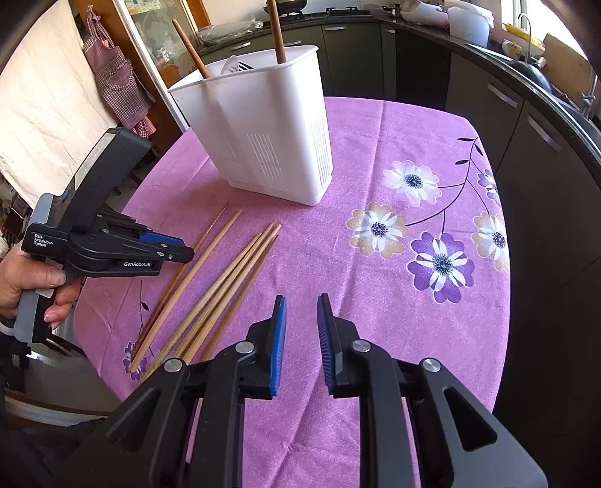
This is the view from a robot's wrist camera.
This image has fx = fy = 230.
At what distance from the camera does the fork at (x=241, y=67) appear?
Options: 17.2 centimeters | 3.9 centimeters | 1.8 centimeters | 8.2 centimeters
17.2 centimeters
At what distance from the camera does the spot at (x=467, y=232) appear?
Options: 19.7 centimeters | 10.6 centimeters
19.7 centimeters
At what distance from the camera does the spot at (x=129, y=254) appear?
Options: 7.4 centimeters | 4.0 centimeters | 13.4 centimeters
13.4 centimeters
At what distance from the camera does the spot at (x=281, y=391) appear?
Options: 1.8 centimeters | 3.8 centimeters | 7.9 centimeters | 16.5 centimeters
16.5 centimeters
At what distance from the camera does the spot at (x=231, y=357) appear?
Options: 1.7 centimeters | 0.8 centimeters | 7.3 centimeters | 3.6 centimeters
7.3 centimeters
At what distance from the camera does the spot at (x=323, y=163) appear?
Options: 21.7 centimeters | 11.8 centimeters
21.7 centimeters
